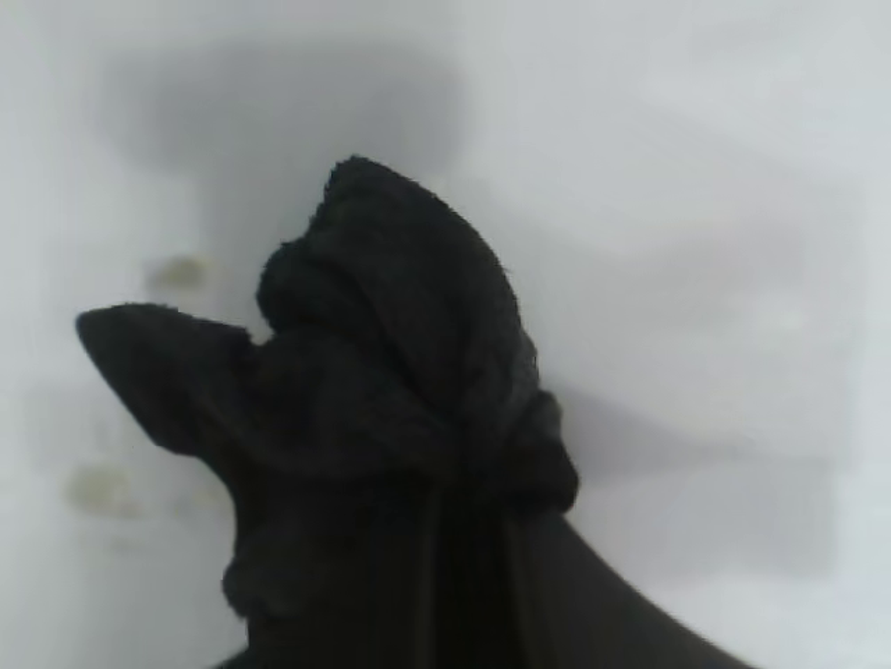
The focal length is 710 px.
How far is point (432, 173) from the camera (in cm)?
16.9
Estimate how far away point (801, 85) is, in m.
0.152
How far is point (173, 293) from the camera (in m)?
0.184
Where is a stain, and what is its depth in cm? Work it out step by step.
Position in the image: (98, 491)
Opposite edges: (101, 515), (106, 465)
Size in pixels = √((106 − 101)² + (515 − 465)²) = 50 px
Physical size ≈ 1.3 cm
Distance = focal length × physical size ÷ size in pixels = 710 × 1.3 ÷ 50 = 18.5 cm
